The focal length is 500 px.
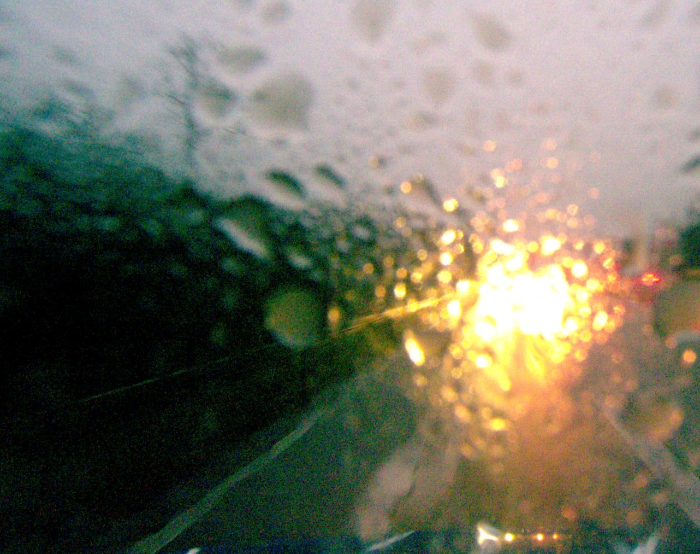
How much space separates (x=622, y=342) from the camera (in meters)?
10.7

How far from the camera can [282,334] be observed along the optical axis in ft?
78.5

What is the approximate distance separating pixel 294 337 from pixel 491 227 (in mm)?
21236

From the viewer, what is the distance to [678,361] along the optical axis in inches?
318

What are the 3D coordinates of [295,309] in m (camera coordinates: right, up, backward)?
(-2.23, -1.52, -24.35)

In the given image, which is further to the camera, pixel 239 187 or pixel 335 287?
pixel 335 287

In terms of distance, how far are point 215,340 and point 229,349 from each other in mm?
545

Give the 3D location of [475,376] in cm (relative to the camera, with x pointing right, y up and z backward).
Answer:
(209, -168, -817)

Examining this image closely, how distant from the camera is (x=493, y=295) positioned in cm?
3763

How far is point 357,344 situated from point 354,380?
12.3ft

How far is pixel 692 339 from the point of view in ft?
34.4

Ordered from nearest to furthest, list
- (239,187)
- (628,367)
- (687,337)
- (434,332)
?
(628,367)
(687,337)
(434,332)
(239,187)

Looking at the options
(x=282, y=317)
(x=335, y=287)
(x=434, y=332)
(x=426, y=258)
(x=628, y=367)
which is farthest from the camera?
(x=426, y=258)

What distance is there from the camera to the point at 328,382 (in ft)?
28.6

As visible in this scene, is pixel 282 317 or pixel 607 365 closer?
pixel 607 365

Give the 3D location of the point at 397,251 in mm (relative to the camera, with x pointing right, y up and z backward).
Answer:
(5364, 2718, -55097)

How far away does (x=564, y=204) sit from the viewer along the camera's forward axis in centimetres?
259

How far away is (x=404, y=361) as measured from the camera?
10.6m

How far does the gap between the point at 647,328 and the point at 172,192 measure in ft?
52.0

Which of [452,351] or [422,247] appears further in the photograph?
[422,247]

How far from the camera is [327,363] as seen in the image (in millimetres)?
10527

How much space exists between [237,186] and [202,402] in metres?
19.6

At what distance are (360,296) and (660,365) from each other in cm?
3581
